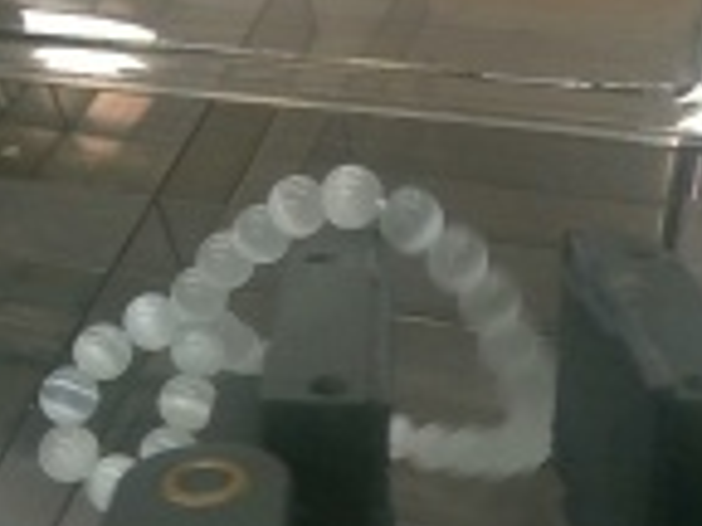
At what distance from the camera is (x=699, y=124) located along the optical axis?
131 millimetres

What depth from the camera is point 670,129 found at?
0.131m

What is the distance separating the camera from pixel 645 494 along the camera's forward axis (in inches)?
3.16

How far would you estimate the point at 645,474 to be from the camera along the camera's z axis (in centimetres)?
8.0

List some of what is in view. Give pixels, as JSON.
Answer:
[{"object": "bracelet", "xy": [216, 265]}, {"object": "box", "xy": [99, 36]}]

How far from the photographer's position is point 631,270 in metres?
0.099

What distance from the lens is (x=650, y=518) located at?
80mm

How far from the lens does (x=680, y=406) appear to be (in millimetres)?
77
